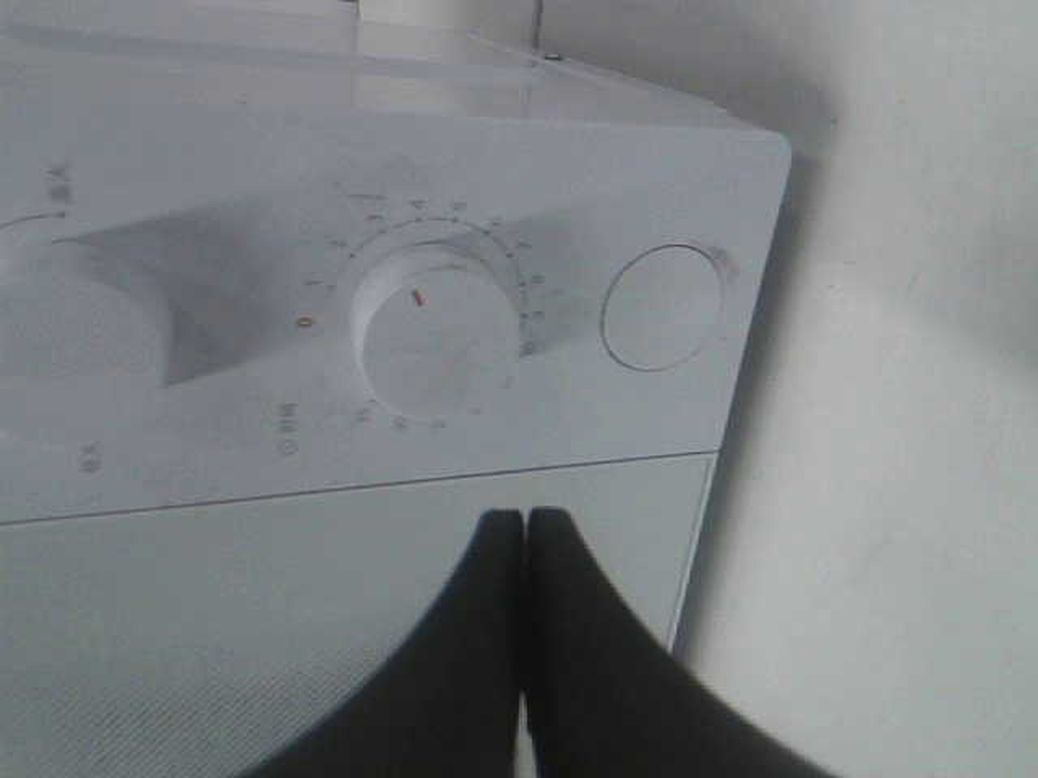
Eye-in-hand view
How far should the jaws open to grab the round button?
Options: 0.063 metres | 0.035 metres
0.035 metres

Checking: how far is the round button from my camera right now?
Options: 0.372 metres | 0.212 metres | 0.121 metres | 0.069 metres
0.212 metres

